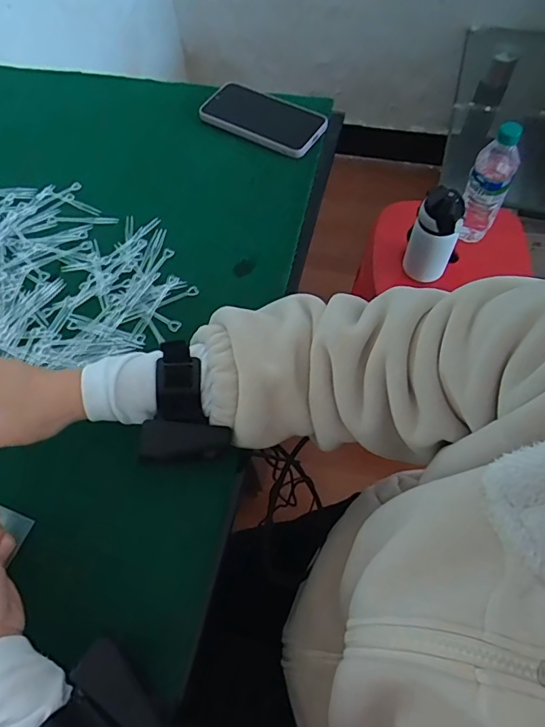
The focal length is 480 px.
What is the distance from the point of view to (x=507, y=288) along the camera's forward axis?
1.063ft

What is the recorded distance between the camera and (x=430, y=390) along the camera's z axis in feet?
1.079

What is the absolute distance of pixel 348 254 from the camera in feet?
4.748

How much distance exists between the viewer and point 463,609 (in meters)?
0.251

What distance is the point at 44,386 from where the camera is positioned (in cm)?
36.4

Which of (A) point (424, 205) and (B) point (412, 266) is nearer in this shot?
(A) point (424, 205)

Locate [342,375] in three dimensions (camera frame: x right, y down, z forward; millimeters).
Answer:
(52, 9, 355)

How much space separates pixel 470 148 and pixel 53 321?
45.01 inches

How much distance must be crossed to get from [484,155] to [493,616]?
2.451 ft

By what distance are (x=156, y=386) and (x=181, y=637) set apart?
0.856 ft

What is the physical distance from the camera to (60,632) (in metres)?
0.437

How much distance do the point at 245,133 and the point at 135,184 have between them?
0.567 ft

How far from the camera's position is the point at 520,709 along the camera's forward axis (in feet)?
0.703

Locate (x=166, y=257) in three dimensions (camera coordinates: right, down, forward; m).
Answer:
(-0.115, -0.115, 0.525)

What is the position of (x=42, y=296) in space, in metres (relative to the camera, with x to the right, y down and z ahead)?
(-0.242, -0.070, 0.507)

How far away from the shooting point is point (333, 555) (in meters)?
0.477

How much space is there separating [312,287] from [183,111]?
774mm

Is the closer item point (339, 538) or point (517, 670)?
point (517, 670)

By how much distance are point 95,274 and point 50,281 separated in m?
0.049

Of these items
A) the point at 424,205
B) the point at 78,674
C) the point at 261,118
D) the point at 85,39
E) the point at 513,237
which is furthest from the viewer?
the point at 513,237

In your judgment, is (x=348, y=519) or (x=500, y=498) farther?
(x=348, y=519)

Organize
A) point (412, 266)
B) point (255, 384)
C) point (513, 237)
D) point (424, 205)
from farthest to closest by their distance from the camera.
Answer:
point (513, 237) → point (412, 266) → point (424, 205) → point (255, 384)

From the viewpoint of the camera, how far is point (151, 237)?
541 mm
